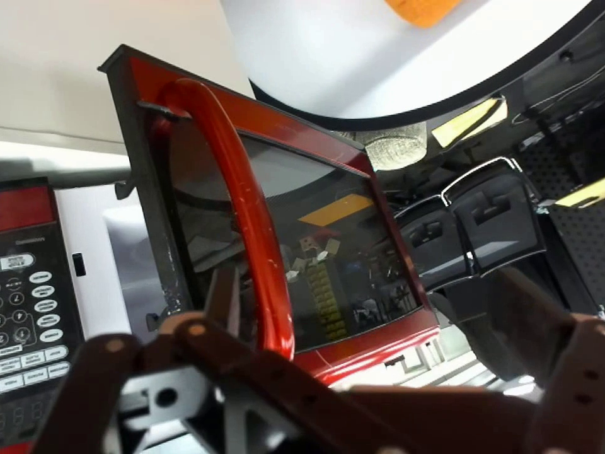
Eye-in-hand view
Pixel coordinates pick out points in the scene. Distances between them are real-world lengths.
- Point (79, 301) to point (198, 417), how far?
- Around 34.7 centimeters, point to point.
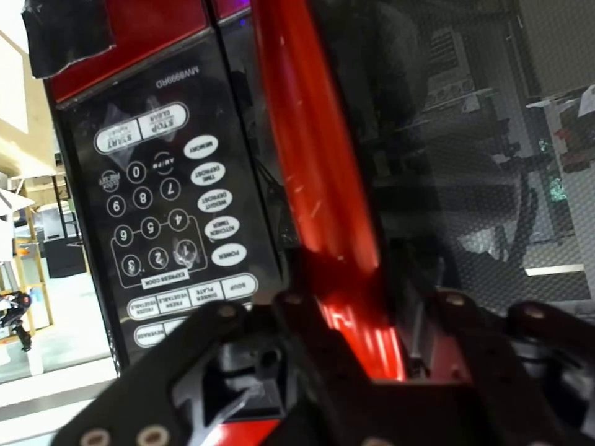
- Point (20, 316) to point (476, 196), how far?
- Around 153.5 centimeters, point to point.
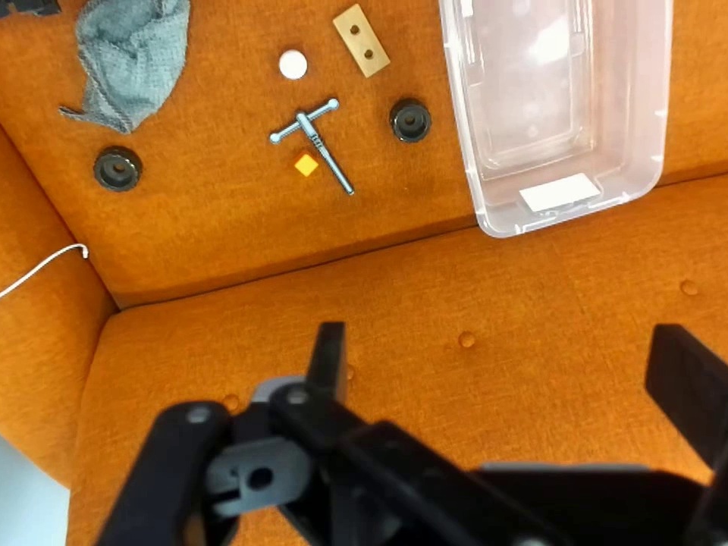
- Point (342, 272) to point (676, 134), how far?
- Around 56.4 centimeters, point to point.
